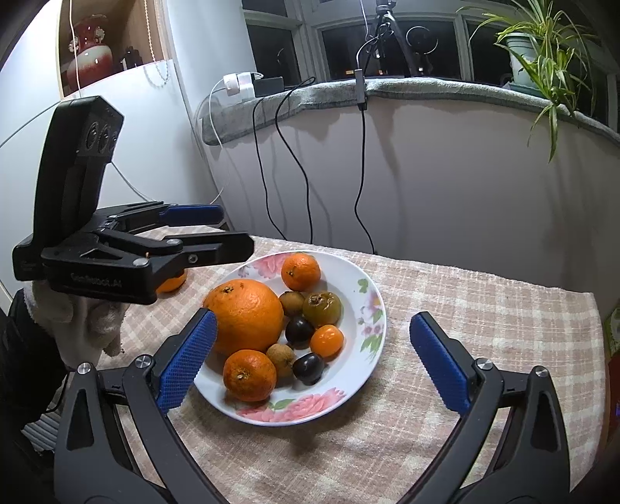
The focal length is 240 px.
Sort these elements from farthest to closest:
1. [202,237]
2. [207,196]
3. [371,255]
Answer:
[207,196], [371,255], [202,237]

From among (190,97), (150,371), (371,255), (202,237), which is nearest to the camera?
(150,371)

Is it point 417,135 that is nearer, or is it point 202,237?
point 202,237

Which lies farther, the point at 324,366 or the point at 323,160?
the point at 323,160

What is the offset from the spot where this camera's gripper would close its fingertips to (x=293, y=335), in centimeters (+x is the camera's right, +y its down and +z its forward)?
(-1.6, 4.0, 6.1)

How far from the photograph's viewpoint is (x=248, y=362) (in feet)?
0.471

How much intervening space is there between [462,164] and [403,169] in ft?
0.338

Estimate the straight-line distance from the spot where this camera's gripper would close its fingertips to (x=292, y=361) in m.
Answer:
0.070

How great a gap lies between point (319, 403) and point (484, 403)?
11.5 cm

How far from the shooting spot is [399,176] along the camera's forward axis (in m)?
0.379

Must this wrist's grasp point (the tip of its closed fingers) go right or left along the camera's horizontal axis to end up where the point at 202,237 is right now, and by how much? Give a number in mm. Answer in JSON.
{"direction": "left", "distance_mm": 61}

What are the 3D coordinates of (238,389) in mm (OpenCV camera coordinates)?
(-49, 97, 133)

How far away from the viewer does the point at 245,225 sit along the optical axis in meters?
0.677

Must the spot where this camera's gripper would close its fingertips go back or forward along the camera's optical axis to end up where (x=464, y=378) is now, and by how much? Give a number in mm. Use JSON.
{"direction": "back", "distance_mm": 70}

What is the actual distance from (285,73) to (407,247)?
957 mm

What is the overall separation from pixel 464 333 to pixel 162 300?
367mm

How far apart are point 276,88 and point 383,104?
0.245 meters

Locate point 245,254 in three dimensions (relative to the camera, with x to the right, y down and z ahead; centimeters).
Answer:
(-3.9, 0.6, 13.9)

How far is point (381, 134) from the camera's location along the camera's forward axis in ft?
1.139

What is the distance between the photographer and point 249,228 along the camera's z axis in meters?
0.676

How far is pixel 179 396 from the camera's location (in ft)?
0.214

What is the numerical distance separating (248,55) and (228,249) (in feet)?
2.617

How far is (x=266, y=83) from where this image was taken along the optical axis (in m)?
0.415

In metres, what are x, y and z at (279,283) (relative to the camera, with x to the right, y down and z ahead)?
(-0.034, 0.041, 0.250)

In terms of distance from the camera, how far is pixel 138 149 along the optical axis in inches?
16.16

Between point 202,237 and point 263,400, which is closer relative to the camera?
point 202,237

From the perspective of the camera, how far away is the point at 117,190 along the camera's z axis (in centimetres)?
38.7
